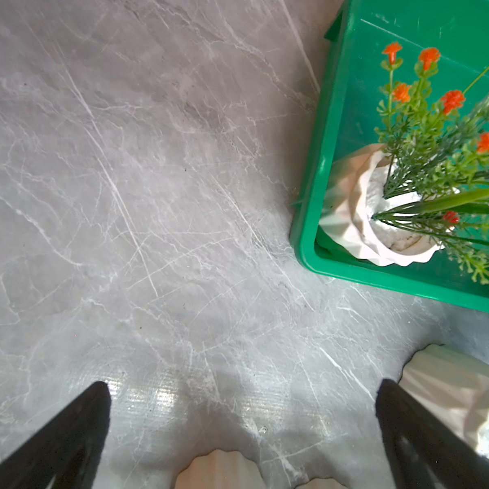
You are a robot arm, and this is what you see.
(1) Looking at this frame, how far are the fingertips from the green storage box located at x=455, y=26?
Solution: 0.347 metres
